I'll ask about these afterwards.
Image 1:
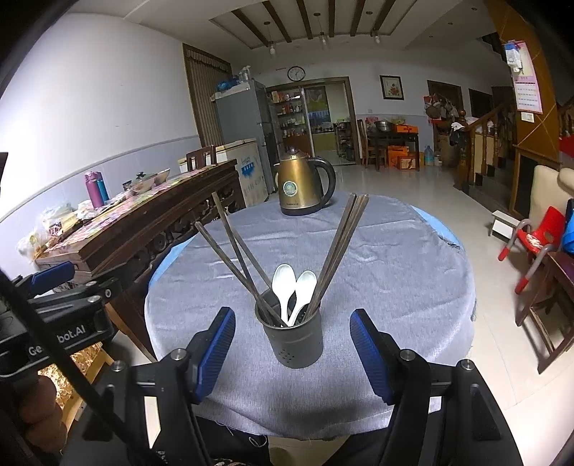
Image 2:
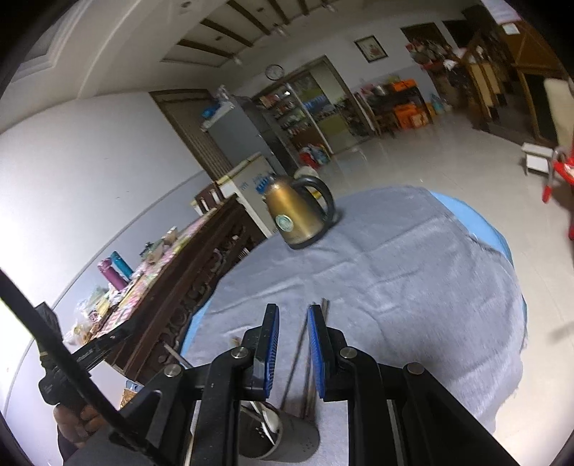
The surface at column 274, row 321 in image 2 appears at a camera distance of 10 centimeters.
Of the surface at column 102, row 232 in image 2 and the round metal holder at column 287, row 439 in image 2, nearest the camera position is the round metal holder at column 287, row 439 in image 2.
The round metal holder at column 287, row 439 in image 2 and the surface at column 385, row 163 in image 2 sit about 290 centimeters from each other.
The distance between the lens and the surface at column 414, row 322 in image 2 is 29 centimeters.
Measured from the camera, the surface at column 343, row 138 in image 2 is 427 centimeters away.
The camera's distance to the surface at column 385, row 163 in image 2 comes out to 245 centimeters.
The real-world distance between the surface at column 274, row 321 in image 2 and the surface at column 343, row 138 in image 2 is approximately 502 centimeters.
